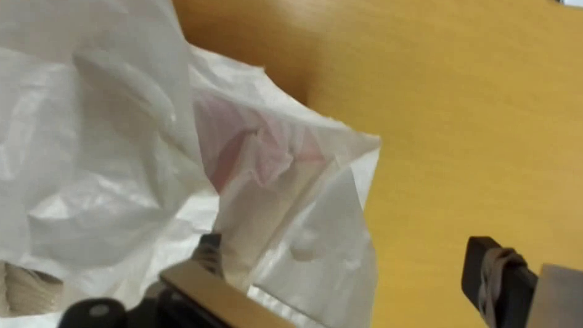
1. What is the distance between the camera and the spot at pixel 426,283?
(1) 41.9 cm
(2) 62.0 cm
(2) 62.0 cm
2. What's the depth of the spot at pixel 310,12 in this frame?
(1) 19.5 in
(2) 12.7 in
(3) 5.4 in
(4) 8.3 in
(2) 12.7 in
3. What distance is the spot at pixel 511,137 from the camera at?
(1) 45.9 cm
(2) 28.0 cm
(1) 45.9 cm
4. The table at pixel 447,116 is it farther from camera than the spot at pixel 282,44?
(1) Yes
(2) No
(1) Yes
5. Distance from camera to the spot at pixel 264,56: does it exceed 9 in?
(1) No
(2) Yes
(2) Yes
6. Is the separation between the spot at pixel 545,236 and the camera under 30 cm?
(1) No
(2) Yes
(1) No
